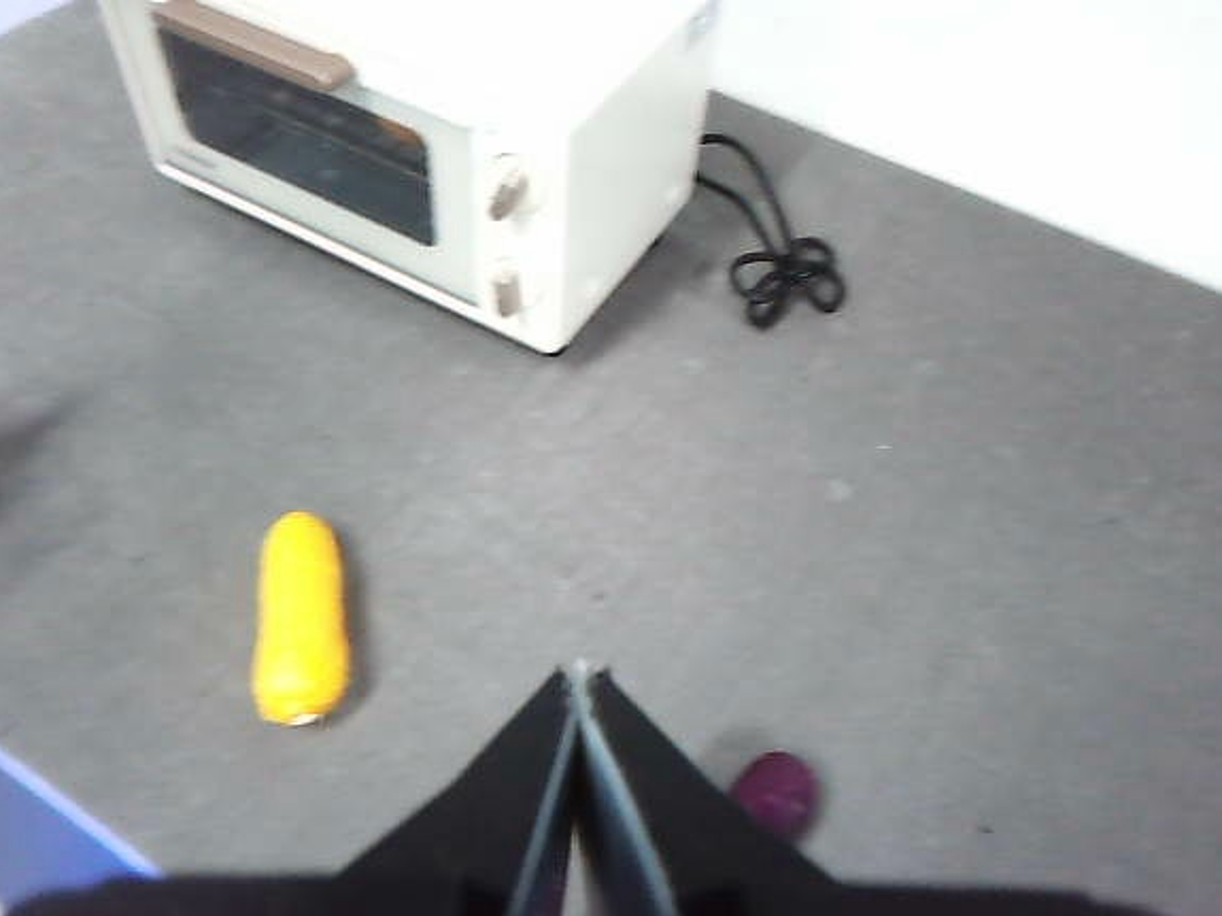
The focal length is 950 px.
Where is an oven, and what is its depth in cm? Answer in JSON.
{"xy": [589, 128], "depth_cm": 53.7}
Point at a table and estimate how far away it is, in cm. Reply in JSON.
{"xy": [953, 513], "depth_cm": 63.7}
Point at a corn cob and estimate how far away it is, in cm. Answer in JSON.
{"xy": [298, 615], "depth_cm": 51.9}
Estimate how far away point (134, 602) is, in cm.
55.5
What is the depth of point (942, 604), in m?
0.595
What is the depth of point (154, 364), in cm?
65.9
